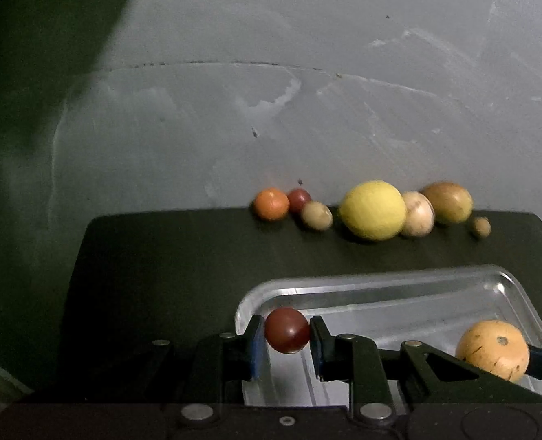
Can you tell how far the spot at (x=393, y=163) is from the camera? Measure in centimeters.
27.0 cm, roughly.
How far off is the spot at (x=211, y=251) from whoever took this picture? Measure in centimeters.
25.0 cm, roughly.
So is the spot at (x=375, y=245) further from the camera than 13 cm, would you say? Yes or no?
yes
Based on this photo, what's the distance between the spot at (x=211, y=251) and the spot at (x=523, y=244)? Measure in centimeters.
Somewhere around 46.7 cm.
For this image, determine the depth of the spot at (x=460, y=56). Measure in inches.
Estimated at 7.7 in.
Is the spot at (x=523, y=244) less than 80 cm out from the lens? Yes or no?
yes
